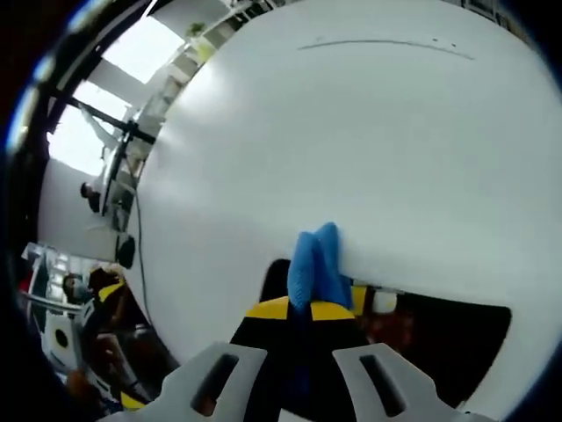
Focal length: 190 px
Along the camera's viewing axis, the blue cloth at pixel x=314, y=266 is 12 cm out.
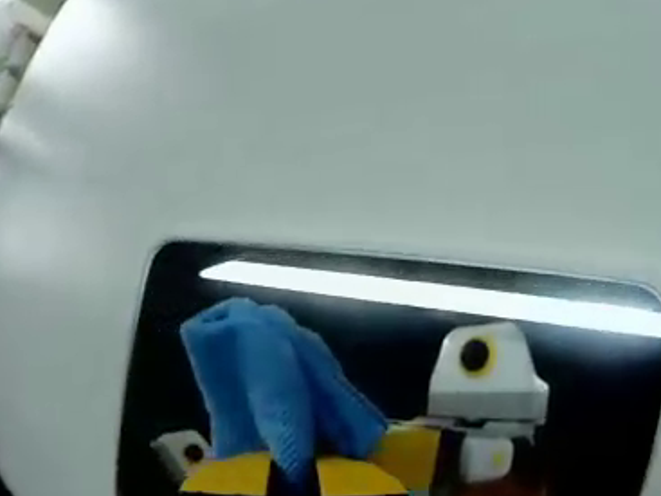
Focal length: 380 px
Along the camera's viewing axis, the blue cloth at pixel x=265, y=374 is 11 cm out.
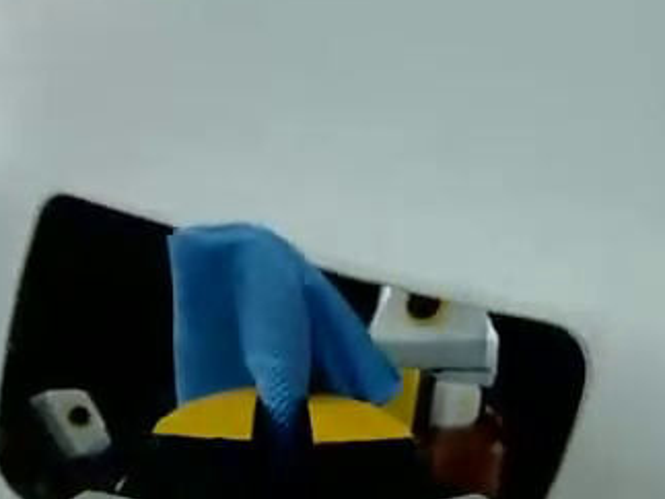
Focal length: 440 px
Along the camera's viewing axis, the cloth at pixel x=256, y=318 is 11 cm out.
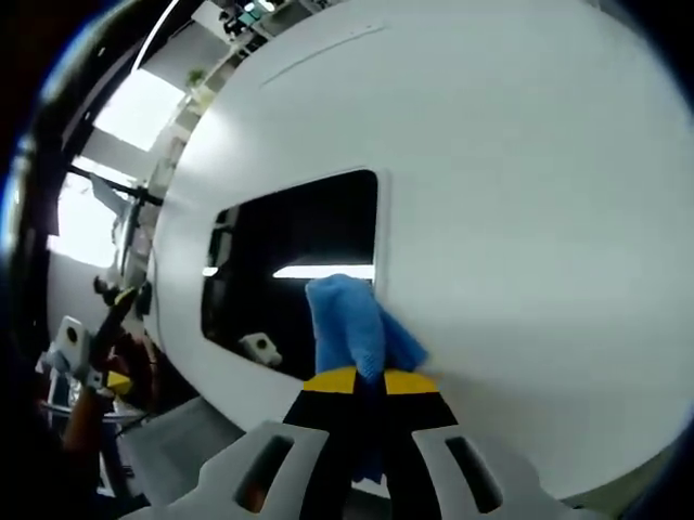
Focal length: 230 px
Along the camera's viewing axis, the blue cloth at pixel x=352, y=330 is 11 cm out.
